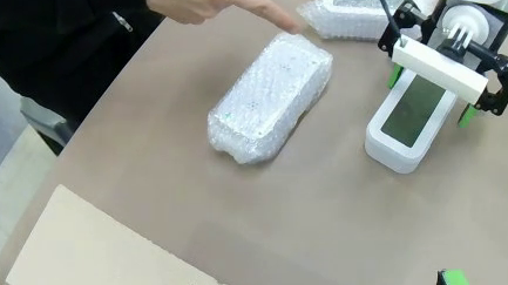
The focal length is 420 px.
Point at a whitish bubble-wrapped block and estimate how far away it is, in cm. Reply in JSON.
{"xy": [251, 123], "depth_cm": 46.9}
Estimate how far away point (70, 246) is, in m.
0.360
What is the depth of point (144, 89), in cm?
55.7
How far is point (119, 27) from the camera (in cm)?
63.9
